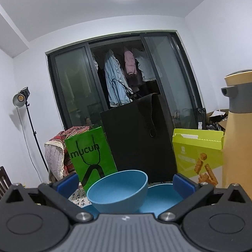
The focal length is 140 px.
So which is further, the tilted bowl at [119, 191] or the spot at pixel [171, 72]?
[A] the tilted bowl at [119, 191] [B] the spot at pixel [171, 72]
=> B
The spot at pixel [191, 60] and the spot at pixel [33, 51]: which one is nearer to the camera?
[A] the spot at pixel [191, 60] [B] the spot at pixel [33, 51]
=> B
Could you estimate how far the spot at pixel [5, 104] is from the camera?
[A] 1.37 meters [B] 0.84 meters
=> A
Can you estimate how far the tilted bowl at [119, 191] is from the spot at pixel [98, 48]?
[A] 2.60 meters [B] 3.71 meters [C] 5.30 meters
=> A
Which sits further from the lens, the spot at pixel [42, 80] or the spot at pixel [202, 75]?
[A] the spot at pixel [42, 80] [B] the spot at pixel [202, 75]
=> B
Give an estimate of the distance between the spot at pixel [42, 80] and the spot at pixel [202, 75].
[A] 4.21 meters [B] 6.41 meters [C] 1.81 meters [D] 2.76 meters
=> D
